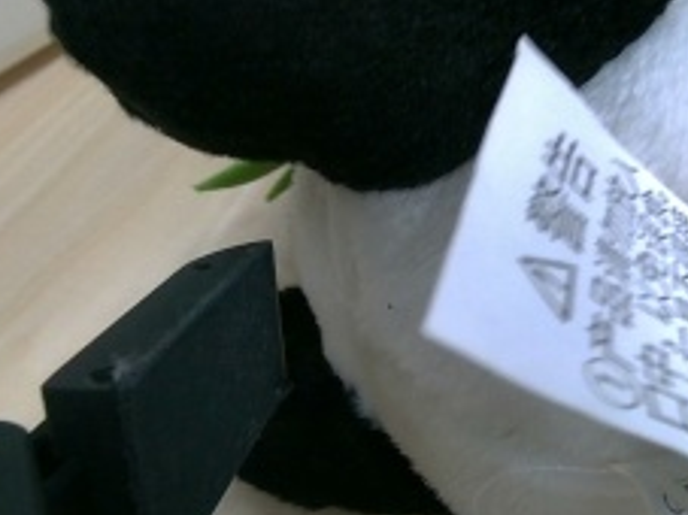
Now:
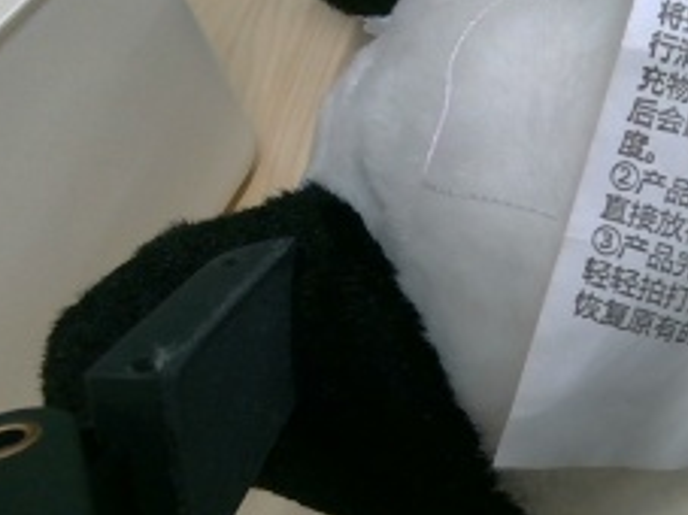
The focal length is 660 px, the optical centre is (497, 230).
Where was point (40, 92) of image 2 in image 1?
out of view
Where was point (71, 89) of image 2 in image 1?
out of view
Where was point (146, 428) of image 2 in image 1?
on the gripper
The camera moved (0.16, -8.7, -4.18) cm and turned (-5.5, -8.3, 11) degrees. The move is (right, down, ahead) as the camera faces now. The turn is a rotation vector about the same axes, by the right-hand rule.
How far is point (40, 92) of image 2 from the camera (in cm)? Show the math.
In image 1: out of view, so can't triangulate
Depth by eye ≈ 21.6 cm
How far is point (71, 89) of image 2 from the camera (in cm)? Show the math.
In image 1: out of view, so can't triangulate
Depth by eye ≈ 22.6 cm
